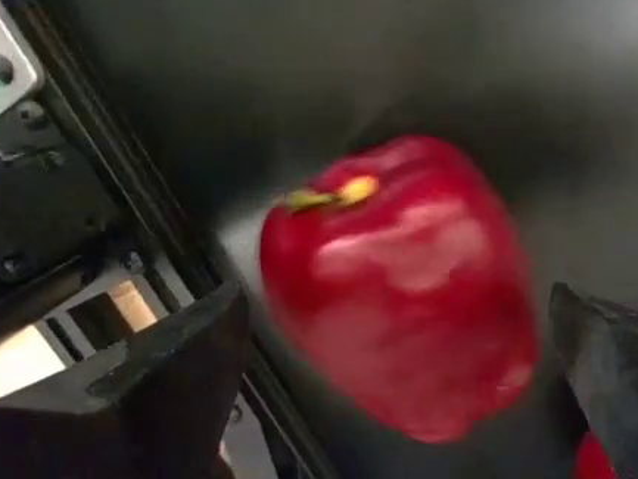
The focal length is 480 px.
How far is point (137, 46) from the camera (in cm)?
16.3
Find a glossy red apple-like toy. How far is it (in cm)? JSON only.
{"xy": [400, 302], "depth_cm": 11.5}
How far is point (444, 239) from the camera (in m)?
0.114
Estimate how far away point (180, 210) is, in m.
0.182
